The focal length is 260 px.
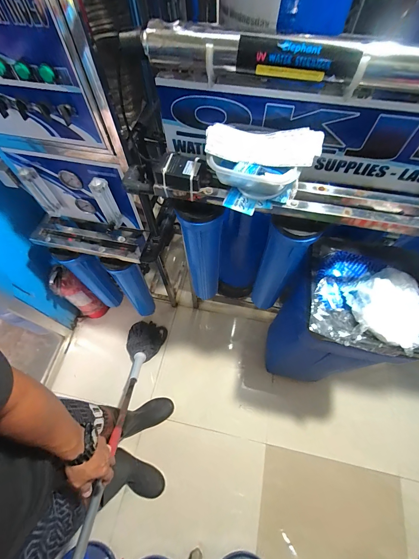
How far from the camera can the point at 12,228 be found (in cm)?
92.3

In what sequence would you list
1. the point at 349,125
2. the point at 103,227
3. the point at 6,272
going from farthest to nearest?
the point at 6,272 → the point at 103,227 → the point at 349,125

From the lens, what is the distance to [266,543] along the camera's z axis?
3.938ft

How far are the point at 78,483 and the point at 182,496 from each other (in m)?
0.841

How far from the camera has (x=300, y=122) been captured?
49.8 centimetres

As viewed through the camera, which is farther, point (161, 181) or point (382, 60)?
point (161, 181)

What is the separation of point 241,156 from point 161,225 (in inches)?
20.40

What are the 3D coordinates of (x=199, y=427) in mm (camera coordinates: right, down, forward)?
(-50, 719, 1252)

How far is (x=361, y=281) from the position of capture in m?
0.683

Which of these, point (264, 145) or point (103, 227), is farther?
point (103, 227)

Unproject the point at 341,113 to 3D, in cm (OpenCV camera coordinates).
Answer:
(23.8, -30.0, 46.5)

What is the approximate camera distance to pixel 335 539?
1.121m

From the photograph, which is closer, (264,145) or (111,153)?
(264,145)

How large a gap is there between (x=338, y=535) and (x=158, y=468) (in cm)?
83.5

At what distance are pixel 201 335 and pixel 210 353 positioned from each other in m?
0.111

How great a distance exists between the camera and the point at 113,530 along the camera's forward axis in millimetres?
1053

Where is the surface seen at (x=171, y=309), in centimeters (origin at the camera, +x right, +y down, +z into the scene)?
(-21.7, 17.1, 147.4)

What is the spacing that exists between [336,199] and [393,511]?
132.7 cm

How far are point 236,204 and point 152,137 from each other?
2.415ft

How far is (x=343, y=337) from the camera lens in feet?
2.127

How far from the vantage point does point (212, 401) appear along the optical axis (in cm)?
127.9

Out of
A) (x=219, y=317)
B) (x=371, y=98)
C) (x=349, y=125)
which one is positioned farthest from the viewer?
(x=219, y=317)

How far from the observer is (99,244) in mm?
879
